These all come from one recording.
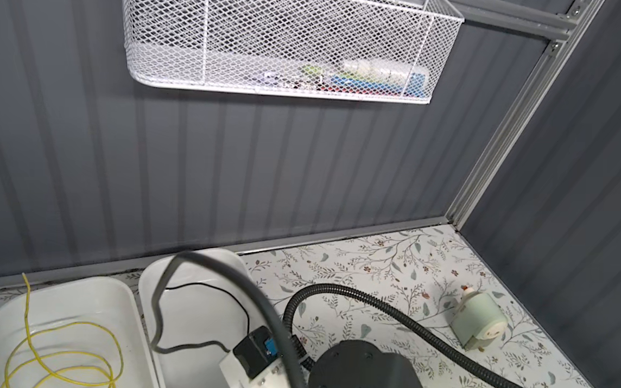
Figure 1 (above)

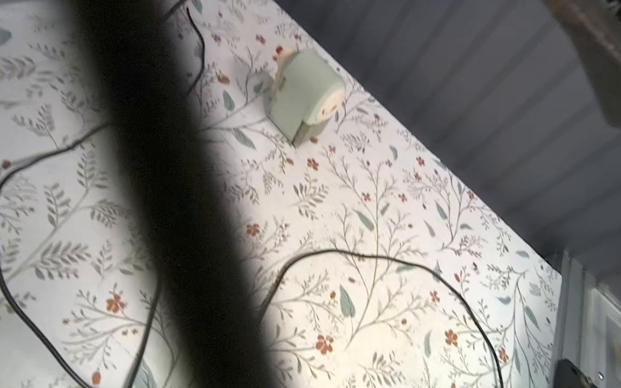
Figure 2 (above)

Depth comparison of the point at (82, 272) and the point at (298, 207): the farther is the point at (298, 207).
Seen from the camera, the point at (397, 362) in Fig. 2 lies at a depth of 35.8 cm.
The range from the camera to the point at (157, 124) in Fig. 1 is 53.1 cm.
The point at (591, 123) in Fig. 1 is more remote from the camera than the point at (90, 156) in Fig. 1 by 19.4 cm.
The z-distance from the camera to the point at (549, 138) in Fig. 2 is 55.5 cm.
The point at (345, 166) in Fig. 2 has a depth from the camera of 48.4 cm.
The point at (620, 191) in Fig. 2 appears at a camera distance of 53.7 cm.
